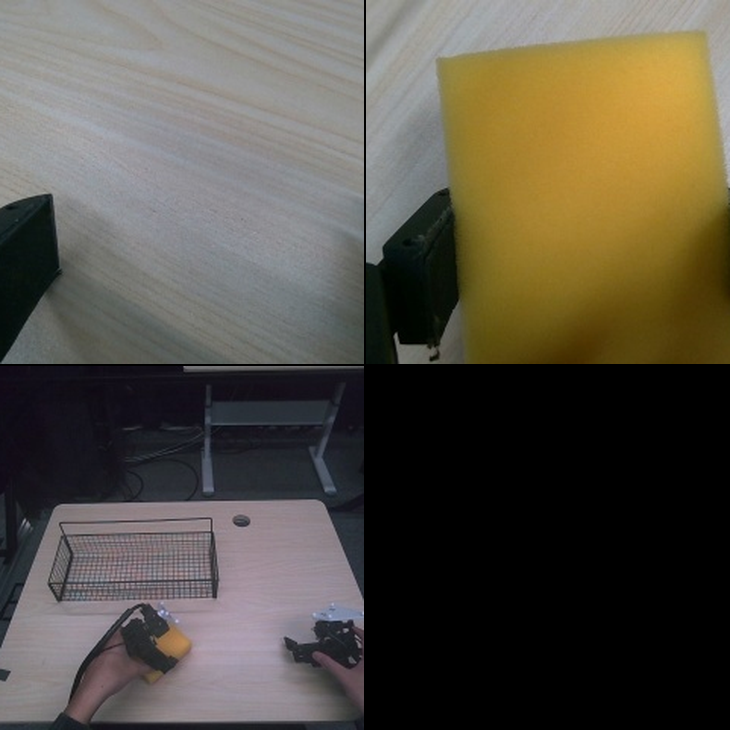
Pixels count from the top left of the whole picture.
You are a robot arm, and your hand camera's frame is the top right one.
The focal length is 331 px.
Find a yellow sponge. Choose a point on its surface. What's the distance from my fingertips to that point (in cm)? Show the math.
Where the fingertips would meet: at (586, 203), depth ~ 11.4 cm
Yellow sponge: at (582, 205), depth ~ 7.6 cm
Ahead = object depth - fingertip depth = 7.6 - 11.4 = -3.8 cm
Right of the fingertips ~ -0.4 cm
Down from the fingertips ~ -0.2 cm
Total distance = sqrt(ahead**2 + right**2 + down**2) = sqrt((-3.8)**2 + (-0.4)**2 + (-0.2)**2) = 3.8 cm
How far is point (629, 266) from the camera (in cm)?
7.6
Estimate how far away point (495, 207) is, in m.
0.077
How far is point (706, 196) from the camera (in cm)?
7.9
